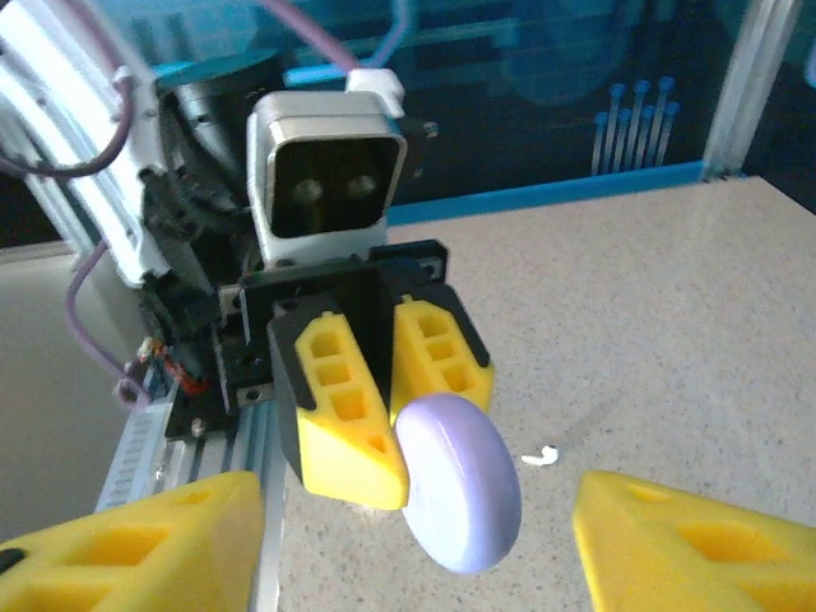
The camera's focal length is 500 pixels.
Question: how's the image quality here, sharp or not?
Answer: A bit soft and grainy

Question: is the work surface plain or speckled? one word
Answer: Speckled

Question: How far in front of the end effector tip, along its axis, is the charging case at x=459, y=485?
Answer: 2.2 cm

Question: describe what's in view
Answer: A robot arm with yellow gripper fingers holds a smooth lavender oval object over a pale speckled surface, with another pair of yellow fingers in the foreground.

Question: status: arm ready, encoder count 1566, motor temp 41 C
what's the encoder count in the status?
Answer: 1566

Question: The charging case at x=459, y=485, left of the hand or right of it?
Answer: right

